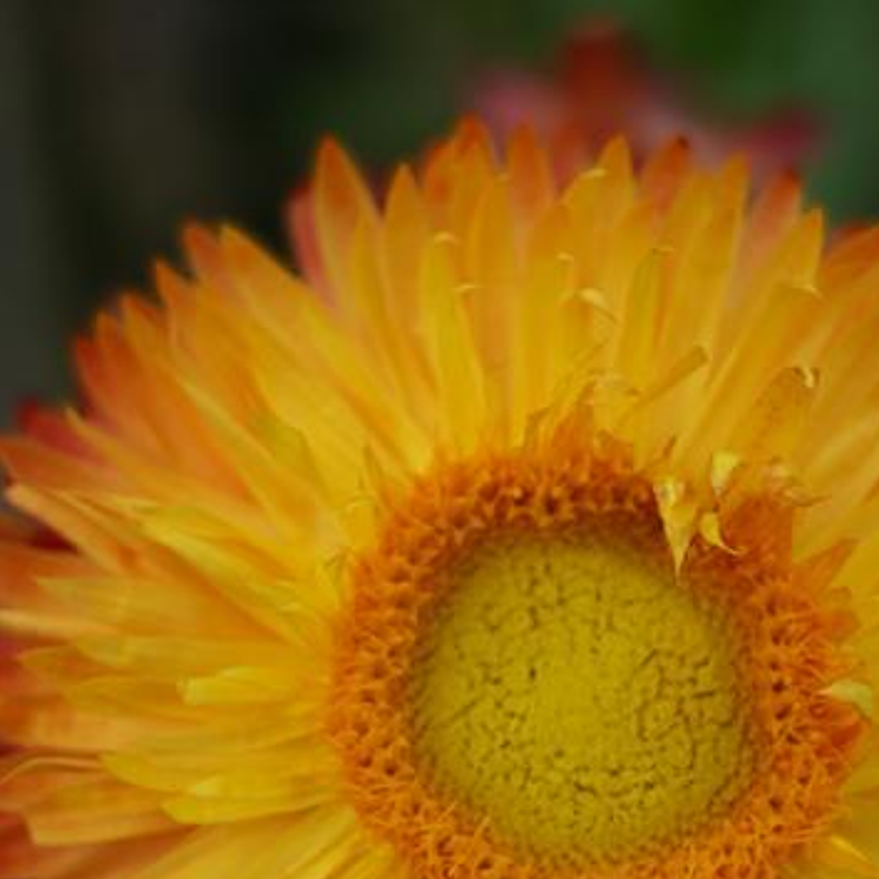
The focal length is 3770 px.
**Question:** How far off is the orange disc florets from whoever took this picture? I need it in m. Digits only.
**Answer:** 0.159

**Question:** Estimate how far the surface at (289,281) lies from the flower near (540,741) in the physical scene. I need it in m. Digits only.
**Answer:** 0.022

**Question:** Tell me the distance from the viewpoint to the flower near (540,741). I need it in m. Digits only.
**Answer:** 0.160

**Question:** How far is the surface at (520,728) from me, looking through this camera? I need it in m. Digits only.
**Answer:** 0.161

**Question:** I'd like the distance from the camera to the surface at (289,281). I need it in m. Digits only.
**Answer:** 0.161

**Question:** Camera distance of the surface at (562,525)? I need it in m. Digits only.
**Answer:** 0.161

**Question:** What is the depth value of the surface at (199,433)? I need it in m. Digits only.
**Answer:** 0.160

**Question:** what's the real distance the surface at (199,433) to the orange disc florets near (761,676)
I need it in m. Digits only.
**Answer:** 0.026

